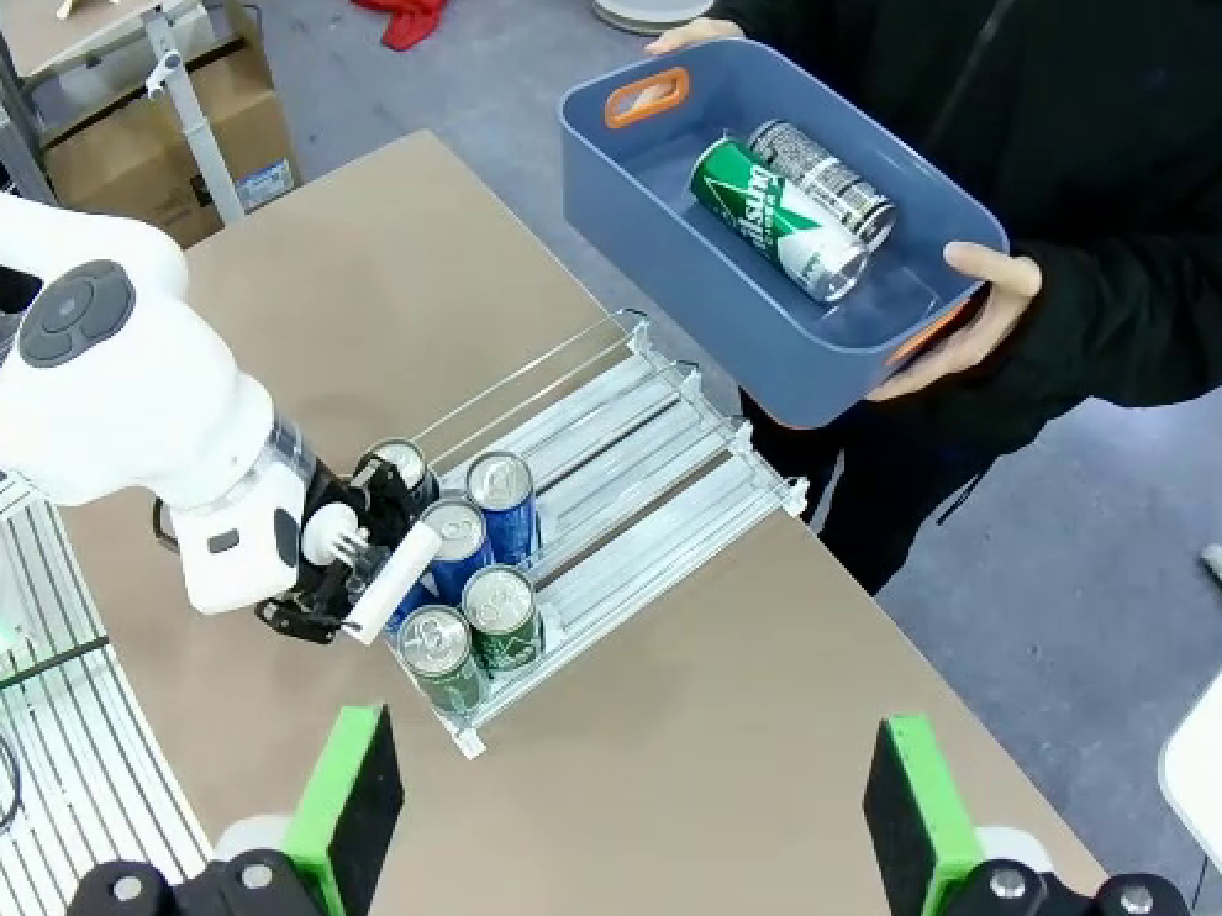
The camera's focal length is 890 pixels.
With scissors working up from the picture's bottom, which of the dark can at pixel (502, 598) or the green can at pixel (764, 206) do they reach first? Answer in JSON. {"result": "the dark can"}
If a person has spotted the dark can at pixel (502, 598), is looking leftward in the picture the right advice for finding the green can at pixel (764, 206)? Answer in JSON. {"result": "no"}
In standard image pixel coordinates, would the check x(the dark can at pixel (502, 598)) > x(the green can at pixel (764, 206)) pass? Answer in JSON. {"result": "no"}
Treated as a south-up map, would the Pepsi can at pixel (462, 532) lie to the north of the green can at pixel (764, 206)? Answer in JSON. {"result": "yes"}
